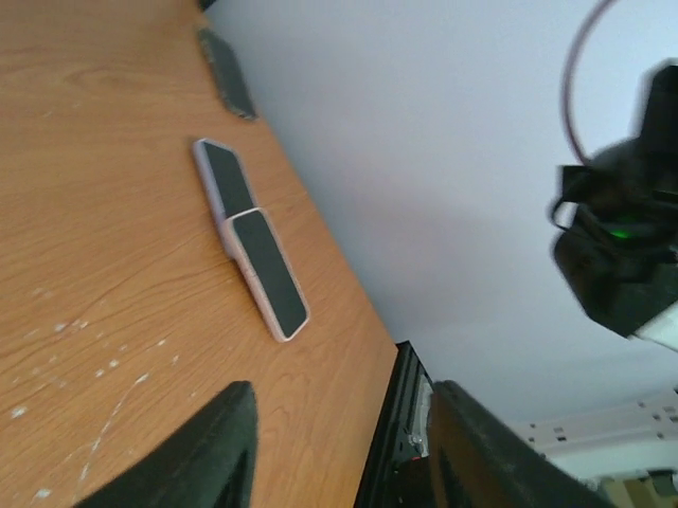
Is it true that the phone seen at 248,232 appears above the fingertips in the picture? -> Yes.
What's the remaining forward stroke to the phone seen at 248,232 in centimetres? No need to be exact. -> 35 cm.
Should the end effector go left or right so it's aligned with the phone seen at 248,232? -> Left.
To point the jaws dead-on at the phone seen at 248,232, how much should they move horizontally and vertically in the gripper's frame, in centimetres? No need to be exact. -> 10 cm to the left, 10 cm down.
